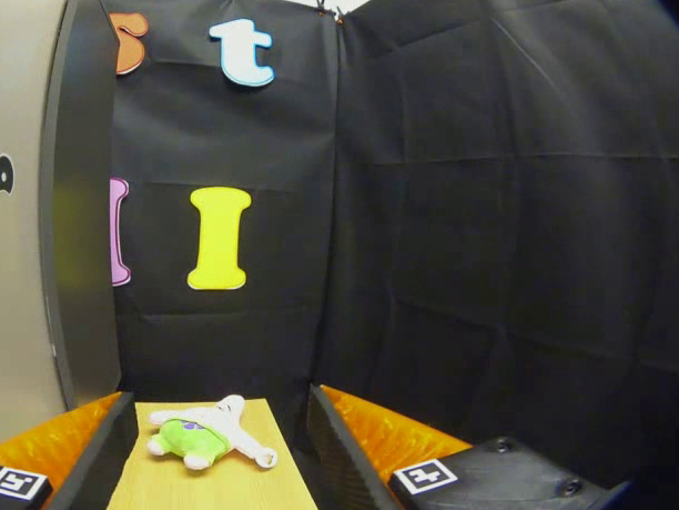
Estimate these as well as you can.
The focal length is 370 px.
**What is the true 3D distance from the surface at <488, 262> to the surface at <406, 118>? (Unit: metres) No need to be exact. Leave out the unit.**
0.43

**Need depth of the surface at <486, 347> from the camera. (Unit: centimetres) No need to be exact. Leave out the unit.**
67

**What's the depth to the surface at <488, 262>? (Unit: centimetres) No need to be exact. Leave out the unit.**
68

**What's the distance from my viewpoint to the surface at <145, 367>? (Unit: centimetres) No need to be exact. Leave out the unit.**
81

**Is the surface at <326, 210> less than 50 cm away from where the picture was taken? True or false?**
false

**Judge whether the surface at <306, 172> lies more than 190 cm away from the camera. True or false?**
false

